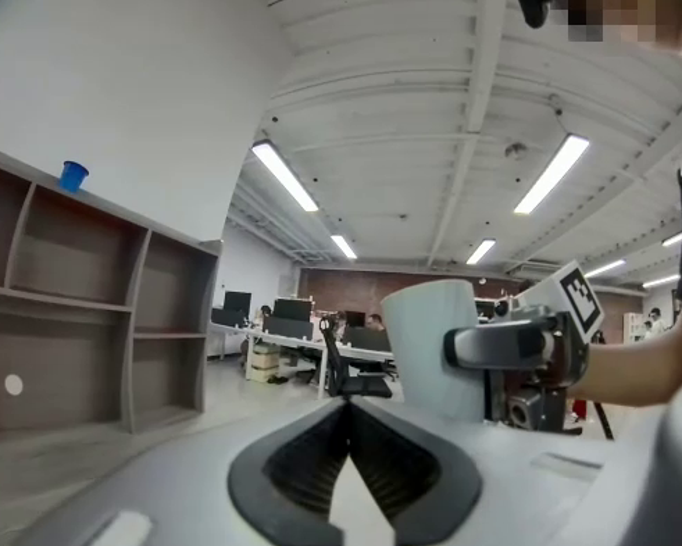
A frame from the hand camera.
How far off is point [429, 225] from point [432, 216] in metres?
approx. 0.34 m
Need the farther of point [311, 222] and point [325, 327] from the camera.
point [311, 222]
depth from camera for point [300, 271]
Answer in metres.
approx. 5.32 m
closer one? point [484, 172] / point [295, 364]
point [484, 172]
